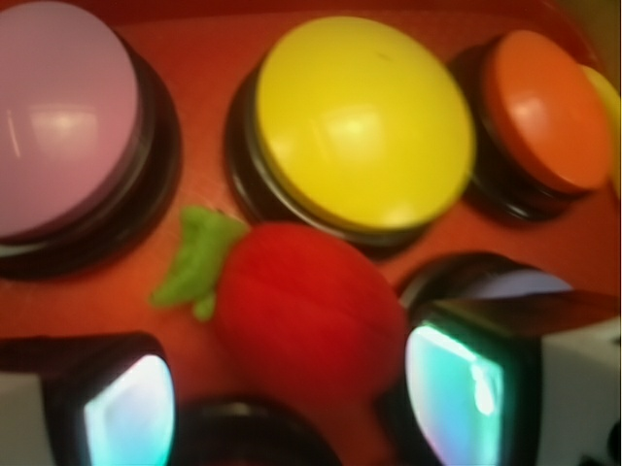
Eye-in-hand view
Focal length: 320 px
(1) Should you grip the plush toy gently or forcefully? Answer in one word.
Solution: Gently
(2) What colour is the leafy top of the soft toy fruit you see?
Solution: The leafy top is green.
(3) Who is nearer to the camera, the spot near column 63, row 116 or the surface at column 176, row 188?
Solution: The spot near column 63, row 116, I think.
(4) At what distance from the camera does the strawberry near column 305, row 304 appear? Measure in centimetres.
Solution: Looks like 7.2 centimetres.
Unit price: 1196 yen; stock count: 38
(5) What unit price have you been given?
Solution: 1196 yen
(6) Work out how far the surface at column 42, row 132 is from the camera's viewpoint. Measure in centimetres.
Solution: 7.4 centimetres.
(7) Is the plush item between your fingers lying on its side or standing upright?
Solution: It is lying on its side.
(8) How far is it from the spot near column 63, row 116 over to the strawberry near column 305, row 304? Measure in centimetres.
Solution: Close to 7.6 centimetres.
